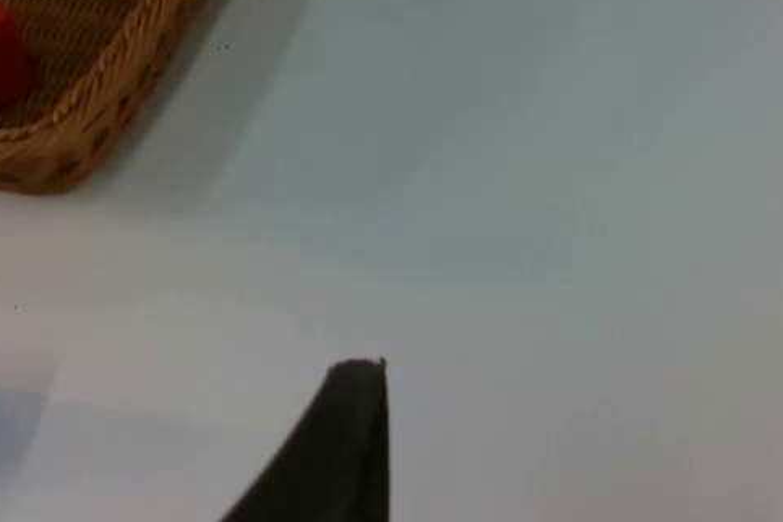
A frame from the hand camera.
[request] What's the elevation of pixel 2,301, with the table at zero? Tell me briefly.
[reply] Its height is 0.0cm.
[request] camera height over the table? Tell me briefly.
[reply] It's 38.7cm up.
